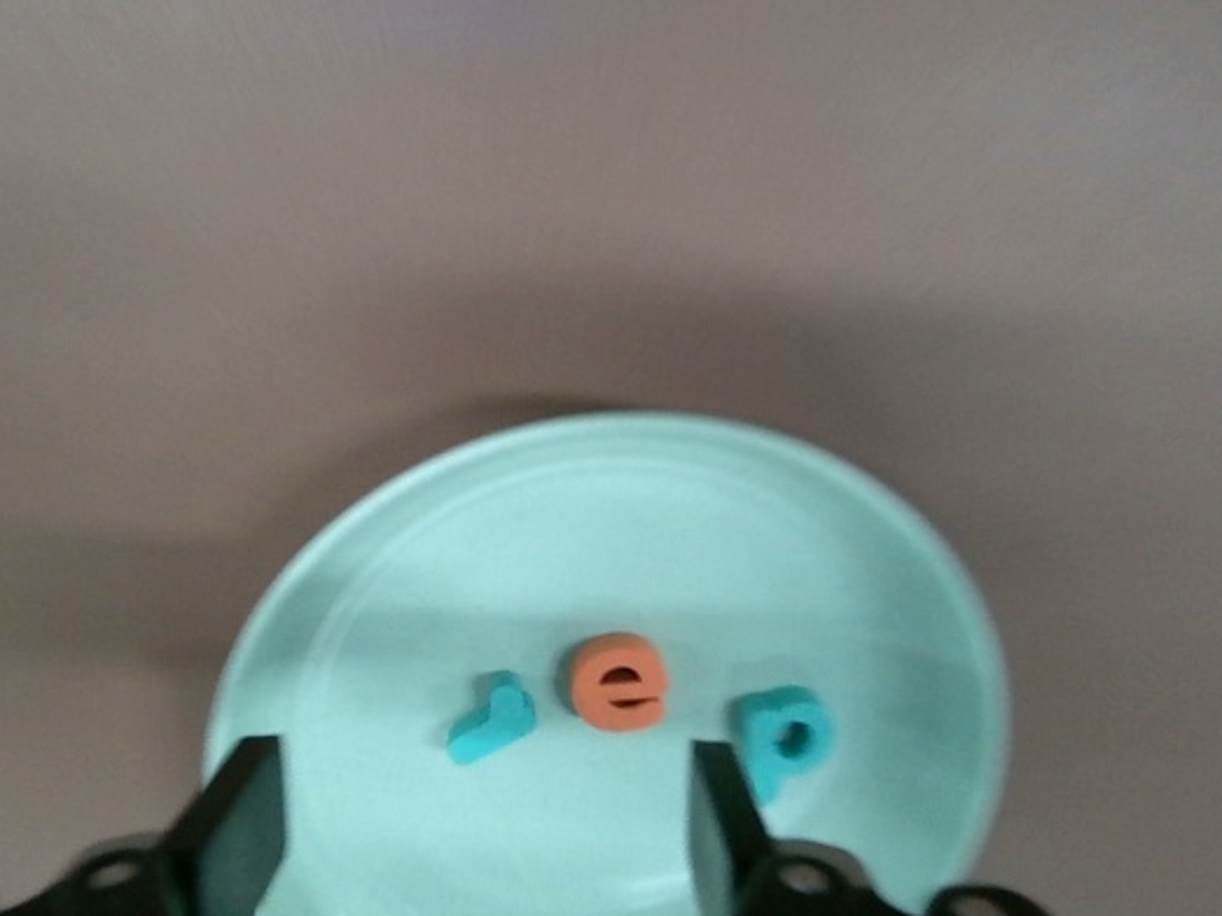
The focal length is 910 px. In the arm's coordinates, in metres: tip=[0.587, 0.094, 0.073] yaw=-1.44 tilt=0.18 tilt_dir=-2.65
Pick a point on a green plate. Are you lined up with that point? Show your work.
Green plate: at (524, 877)
Where the gripper would land: (489, 604)
Gap right in the image ≈ 0.007 m
Gap up in the image ≈ -0.089 m
Image right, in the arm's axes = (cos(yaw), sin(yaw)) = (cos(-1.44), sin(-1.44)) = (0.130, -0.991)
Image up, in the arm's axes = (-sin(yaw), cos(yaw)) = (0.991, 0.130)
Move = gap right × image right + gap up × image up = 0.007 × (0.130, -0.991) + (-0.089) × (0.991, 0.130) = (-0.087, -0.019) m
New position = tip + move = (0.587, 0.094) + (-0.087, -0.019) = (0.500, 0.075) m
Distance to move = √((-0.087)² + (-0.019)²) = 0.089 m
Lined up (within 0.02 m)? 0.089 ≥ 0.02, so no
